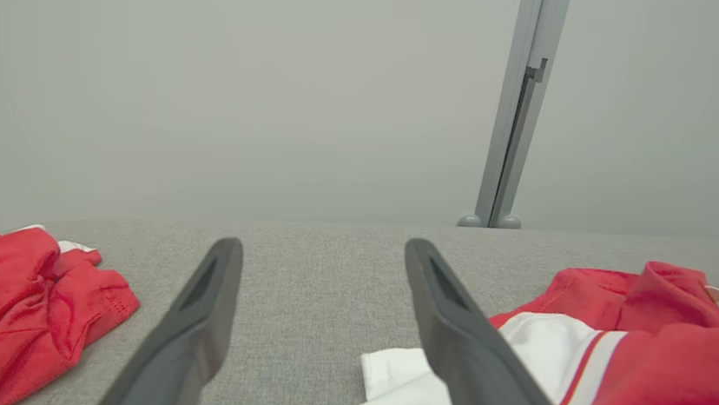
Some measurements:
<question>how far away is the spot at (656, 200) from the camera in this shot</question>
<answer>0.751 meters</answer>
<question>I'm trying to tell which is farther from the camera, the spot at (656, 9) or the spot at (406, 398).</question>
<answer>the spot at (656, 9)</answer>
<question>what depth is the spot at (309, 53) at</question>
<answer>0.624 meters</answer>
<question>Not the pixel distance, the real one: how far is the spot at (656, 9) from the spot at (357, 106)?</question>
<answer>0.440 meters</answer>
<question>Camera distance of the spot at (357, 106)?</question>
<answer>0.660 meters</answer>
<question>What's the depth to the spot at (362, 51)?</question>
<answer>0.627 meters</answer>
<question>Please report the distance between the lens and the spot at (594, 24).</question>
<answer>0.627 meters</answer>
